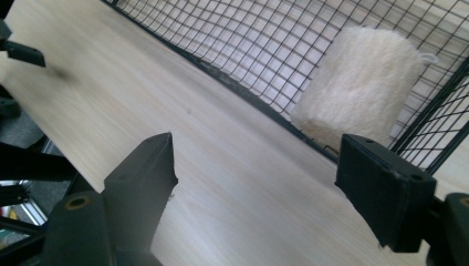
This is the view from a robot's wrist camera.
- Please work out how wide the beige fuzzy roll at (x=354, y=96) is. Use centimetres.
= 5.8
